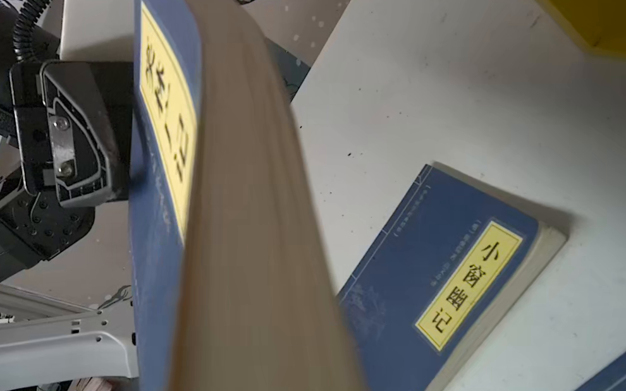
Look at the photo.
which nearer point (417, 14) or point (448, 326) - point (448, 326)
deeper object, point (376, 279) vs point (602, 270) - point (376, 279)
point (417, 14) to point (602, 270) dist - 12.5 inches
sensor-to-point (354, 122) distance - 20.9 inches
point (416, 338) camera range - 13.9 inches
depth to point (621, 102) - 13.3 inches
direct distance point (354, 122)–point (448, 326) - 10.2 inches
